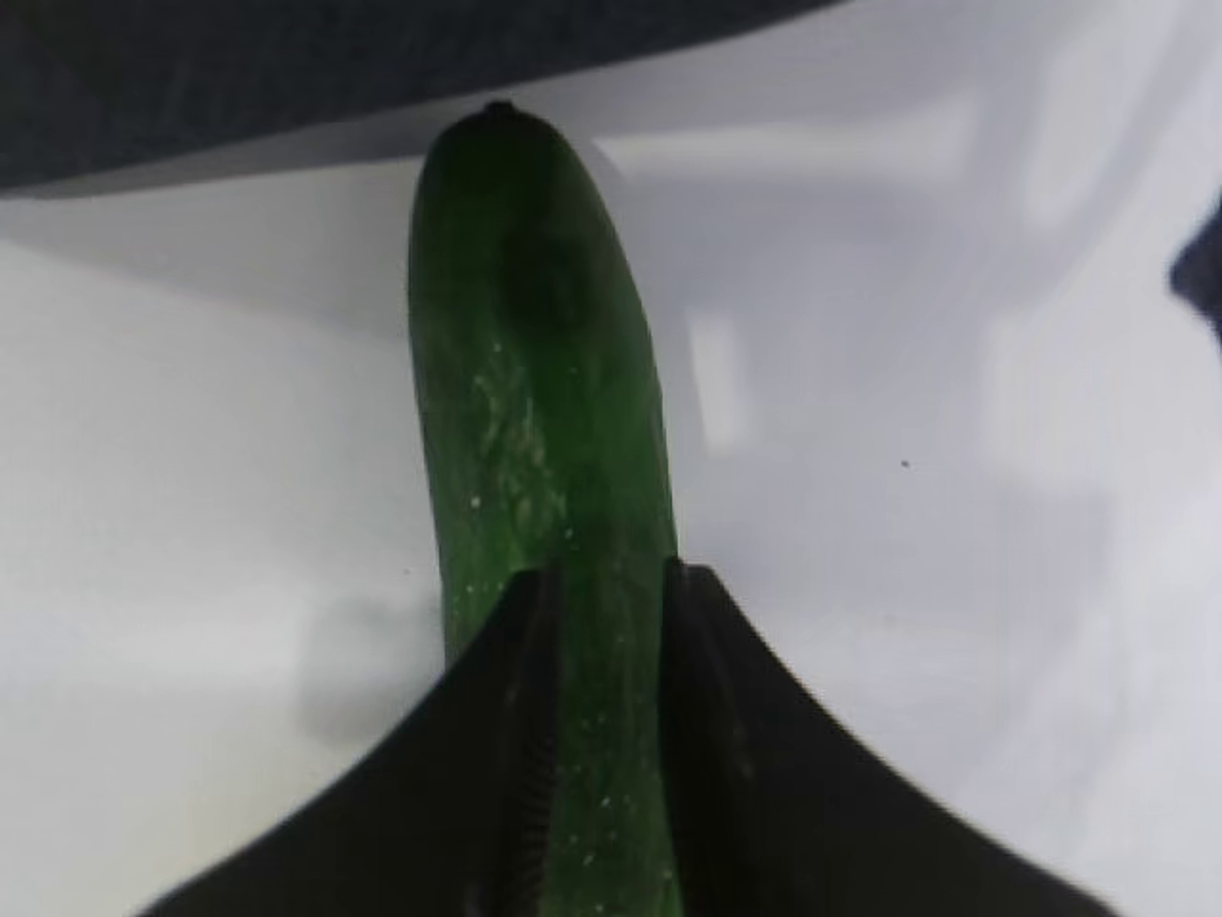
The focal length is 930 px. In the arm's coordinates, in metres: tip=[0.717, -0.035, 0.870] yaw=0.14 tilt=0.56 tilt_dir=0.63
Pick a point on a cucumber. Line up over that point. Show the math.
Cucumber: at (545, 497)
Where the gripper would land: (606, 620)
Gap right in the image ≈ -0.007 m
Gap up in the image ≈ 0.016 m
Image right, in the arm's axes = (cos(yaw), sin(yaw)) = (cos(0.14), sin(0.14)) = (0.990, 0.140)
Image up, in the arm's axes = (-sin(yaw), cos(yaw)) = (-0.140, 0.990)
Move = gap right × image right + gap up × image up = -0.007 × (0.990, 0.140) + 0.016 × (-0.140, 0.990) = (-0.009, 0.015) m
New position = tip + move = (0.717, -0.035) + (-0.009, 0.015) = (0.708, -0.020) m
Length of the move = √((-0.009)² + 0.015²) = 0.017 m
Lined up to begin with (within 0.02 m)? 0.017 < 0.02, so yes
